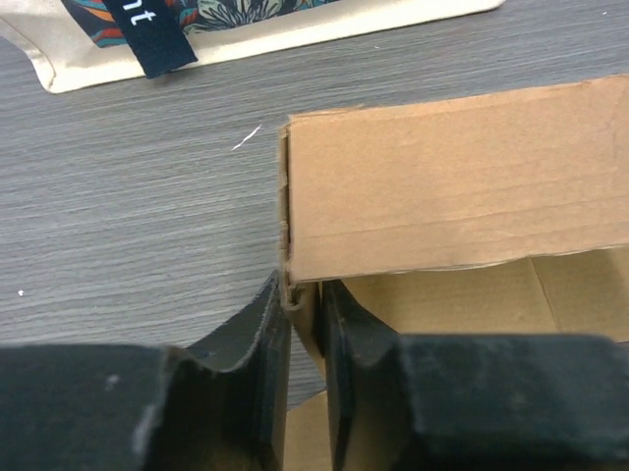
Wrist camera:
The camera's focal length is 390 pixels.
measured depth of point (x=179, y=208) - 23.0 cm.
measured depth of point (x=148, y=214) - 23.0 cm.
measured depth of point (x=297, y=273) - 9.2 cm.
